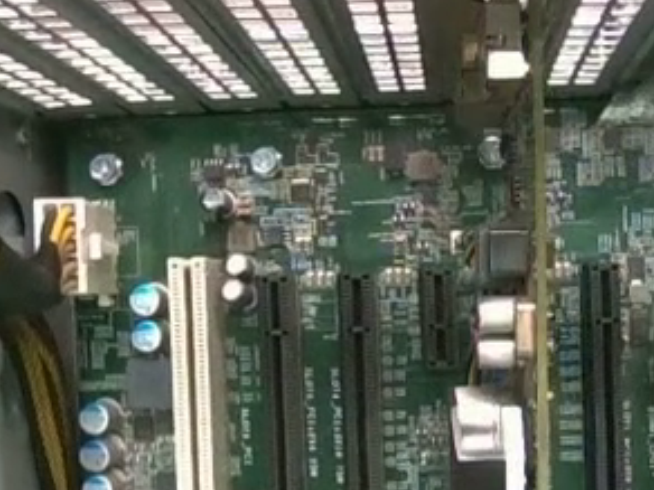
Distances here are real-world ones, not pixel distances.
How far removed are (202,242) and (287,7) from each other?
0.091 meters

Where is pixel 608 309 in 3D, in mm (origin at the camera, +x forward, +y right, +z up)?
(217, 71, -16)

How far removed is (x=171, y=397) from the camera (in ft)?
0.765

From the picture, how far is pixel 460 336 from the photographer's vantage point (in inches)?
8.88

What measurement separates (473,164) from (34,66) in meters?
0.106

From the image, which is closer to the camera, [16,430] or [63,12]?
[63,12]

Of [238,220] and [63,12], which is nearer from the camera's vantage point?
[63,12]

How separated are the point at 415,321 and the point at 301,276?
0.032 m

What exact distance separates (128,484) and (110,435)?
0.014 meters

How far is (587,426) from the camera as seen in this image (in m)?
0.218

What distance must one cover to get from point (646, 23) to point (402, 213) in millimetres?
84

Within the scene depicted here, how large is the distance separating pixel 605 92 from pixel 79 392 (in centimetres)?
15.7

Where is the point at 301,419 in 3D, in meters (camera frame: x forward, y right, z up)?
(0.231, -0.006, -0.046)

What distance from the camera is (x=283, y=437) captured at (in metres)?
0.230

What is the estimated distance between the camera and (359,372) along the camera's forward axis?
22.8 cm

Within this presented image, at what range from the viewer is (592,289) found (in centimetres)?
21.6

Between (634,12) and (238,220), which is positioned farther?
(238,220)

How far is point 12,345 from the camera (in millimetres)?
217

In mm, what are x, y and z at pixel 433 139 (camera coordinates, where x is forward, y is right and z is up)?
(233, 28, 27)

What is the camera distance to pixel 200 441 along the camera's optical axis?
22.3 centimetres

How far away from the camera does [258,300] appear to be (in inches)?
9.19
